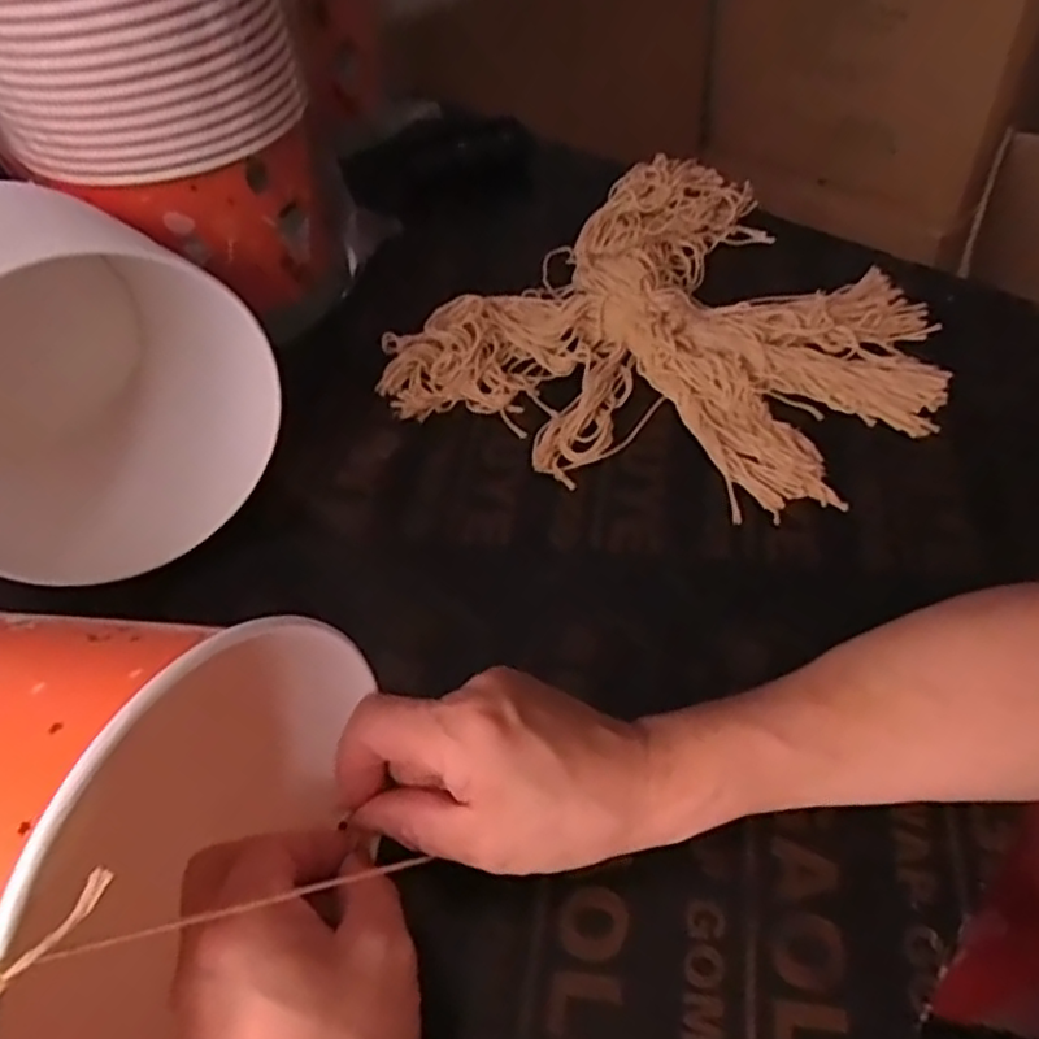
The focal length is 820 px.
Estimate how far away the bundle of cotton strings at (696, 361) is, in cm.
53.1
